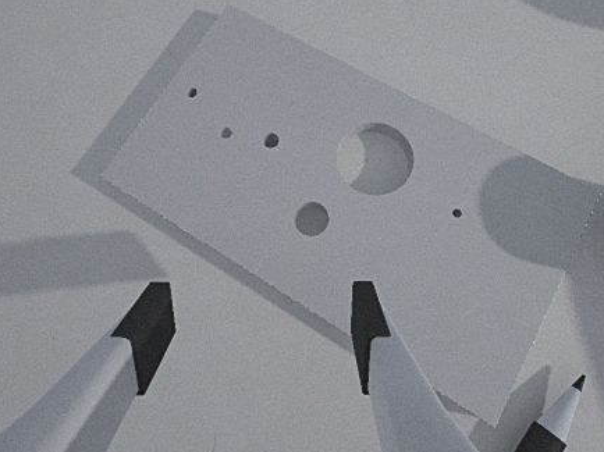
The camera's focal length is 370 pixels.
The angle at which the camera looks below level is 81°.
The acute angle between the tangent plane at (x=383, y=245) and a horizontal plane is 0°.
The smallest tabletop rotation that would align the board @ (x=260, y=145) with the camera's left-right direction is 31°.
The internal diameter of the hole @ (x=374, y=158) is 4 centimeters.
